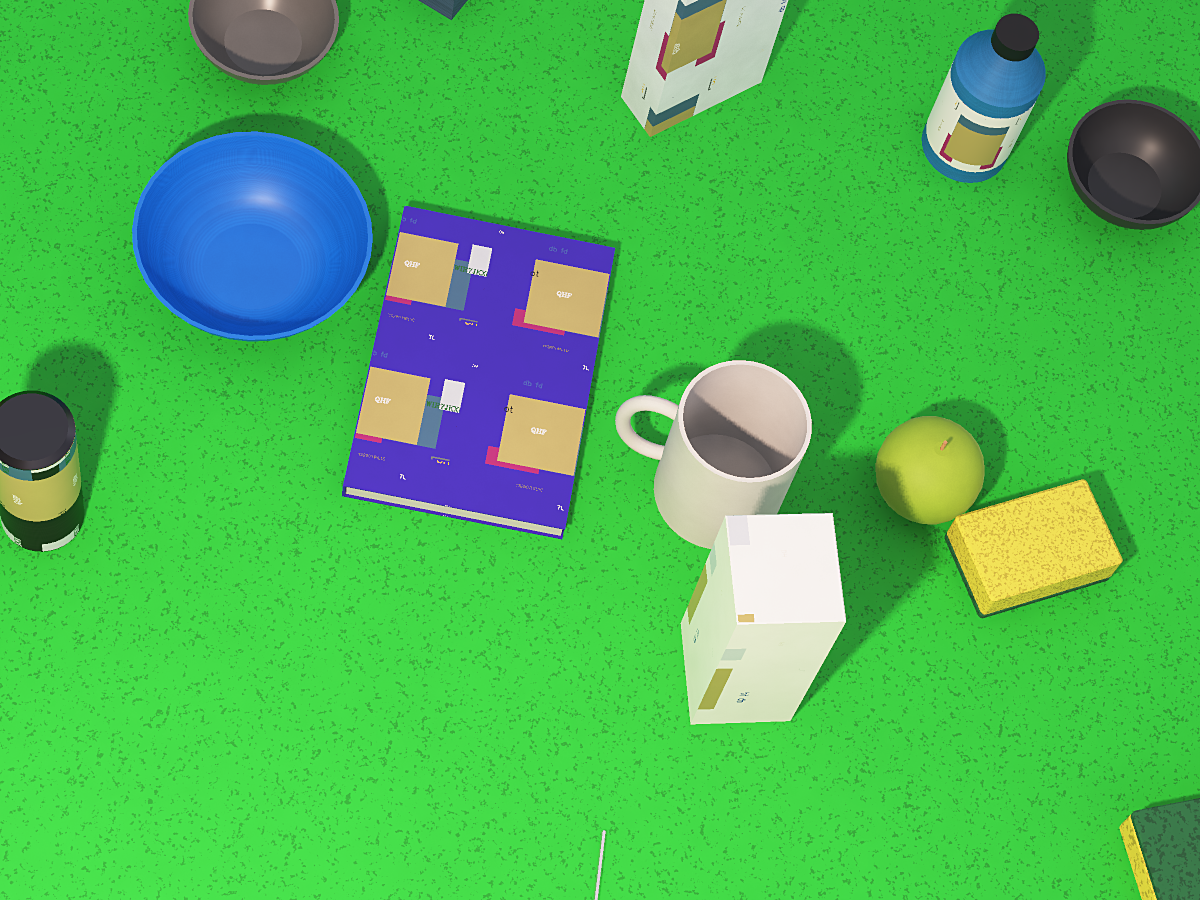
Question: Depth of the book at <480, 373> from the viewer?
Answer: 1.83 meters

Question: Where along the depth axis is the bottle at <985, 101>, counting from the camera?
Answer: 1.88 meters

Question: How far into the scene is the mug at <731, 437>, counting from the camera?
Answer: 1.85 meters

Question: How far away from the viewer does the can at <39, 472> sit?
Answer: 1.65 meters

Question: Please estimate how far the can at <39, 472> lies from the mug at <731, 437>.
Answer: 0.47 meters

